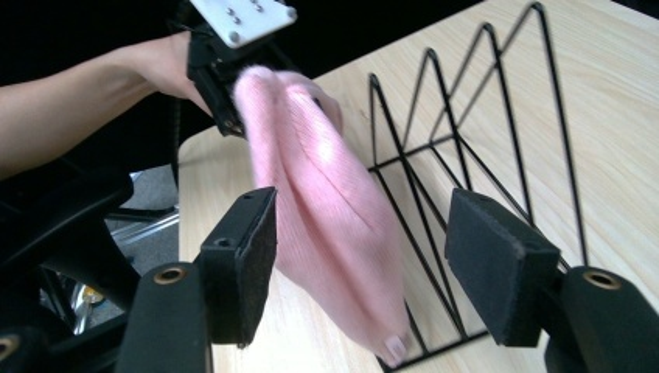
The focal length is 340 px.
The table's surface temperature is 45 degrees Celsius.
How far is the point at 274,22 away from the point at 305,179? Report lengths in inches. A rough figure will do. 6 inches
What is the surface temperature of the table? 45 degrees Celsius
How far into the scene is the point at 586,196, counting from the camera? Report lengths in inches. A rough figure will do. 11 inches
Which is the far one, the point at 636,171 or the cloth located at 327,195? the point at 636,171
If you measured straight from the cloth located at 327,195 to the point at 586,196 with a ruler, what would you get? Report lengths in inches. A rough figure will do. 10 inches
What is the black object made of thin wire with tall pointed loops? It is a wire rack with upright dividers.
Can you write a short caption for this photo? A soft knitted item is held up beside a wire rack on a wooden table.
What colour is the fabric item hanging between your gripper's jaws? Light pink
